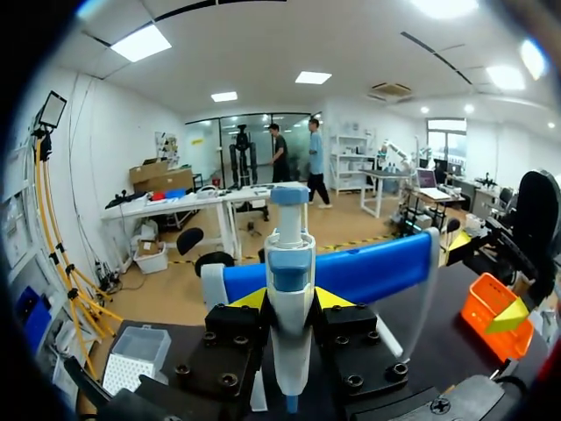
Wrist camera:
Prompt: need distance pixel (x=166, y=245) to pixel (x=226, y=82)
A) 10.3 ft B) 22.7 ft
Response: A

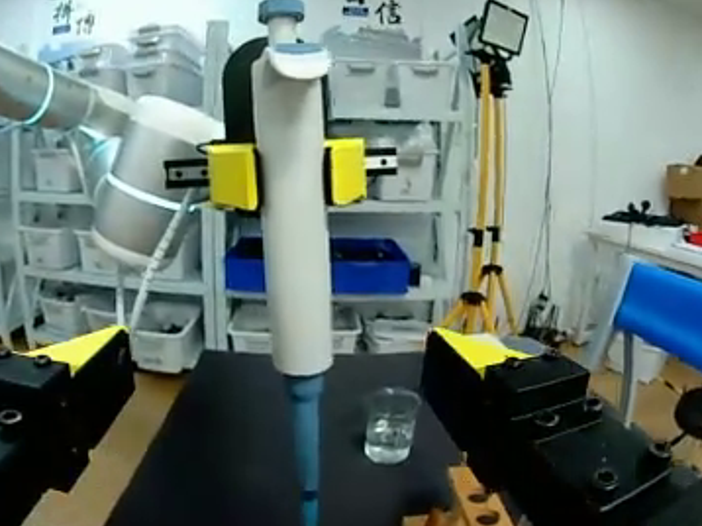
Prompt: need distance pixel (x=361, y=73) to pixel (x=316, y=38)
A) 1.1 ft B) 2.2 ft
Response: B

